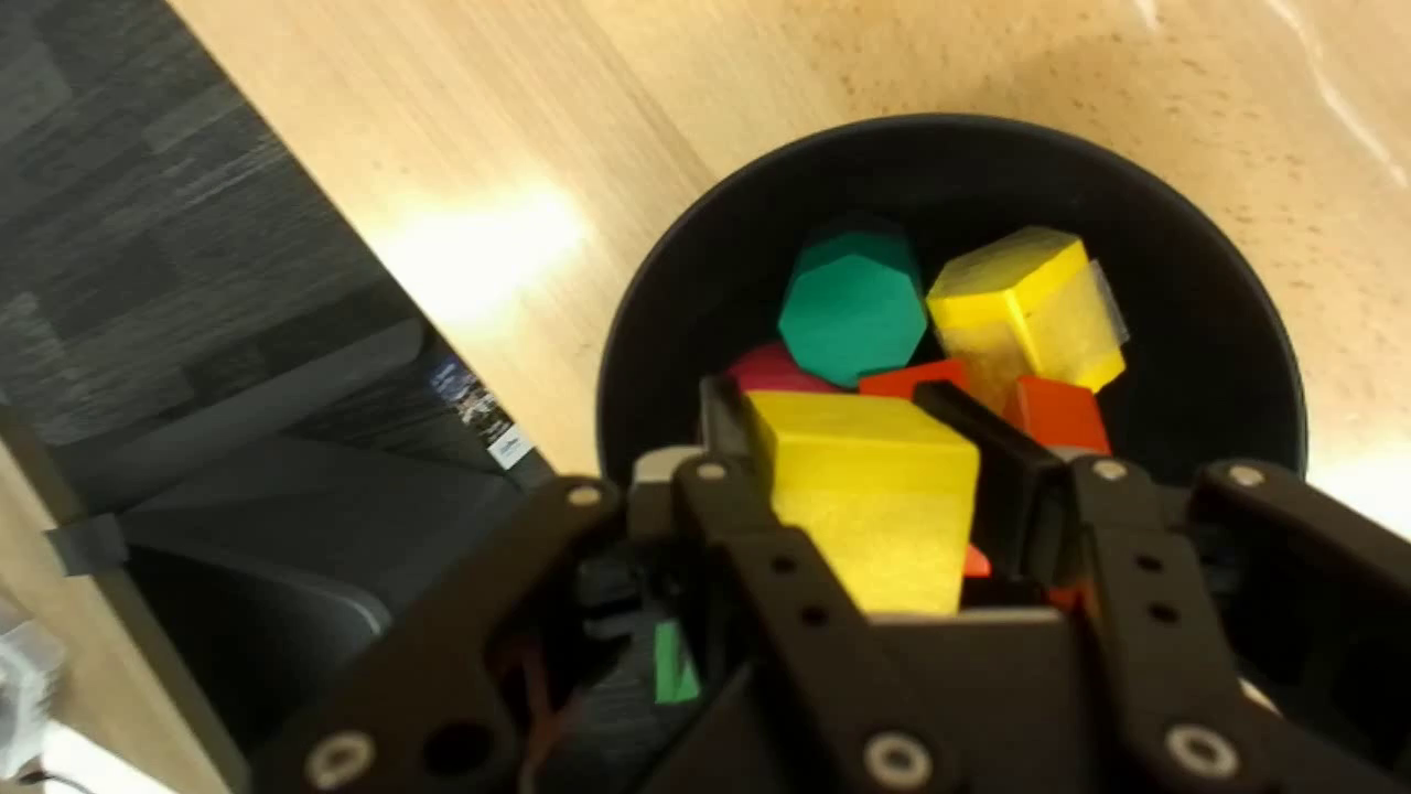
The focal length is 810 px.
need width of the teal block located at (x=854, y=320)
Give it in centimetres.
4.2 cm
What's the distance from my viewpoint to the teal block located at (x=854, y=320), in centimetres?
22.4 cm
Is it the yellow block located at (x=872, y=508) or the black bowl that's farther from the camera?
the black bowl
